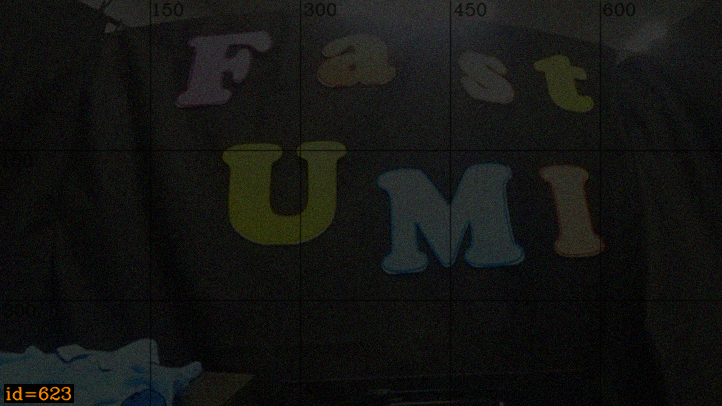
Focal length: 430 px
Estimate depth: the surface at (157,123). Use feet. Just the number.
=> 3.8
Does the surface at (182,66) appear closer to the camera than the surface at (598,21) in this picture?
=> Yes
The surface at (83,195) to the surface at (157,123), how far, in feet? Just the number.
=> 1.0
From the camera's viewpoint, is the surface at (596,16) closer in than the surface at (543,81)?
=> No
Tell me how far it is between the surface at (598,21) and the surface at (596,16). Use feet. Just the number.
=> 0.2
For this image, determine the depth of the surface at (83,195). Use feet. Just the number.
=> 3.4
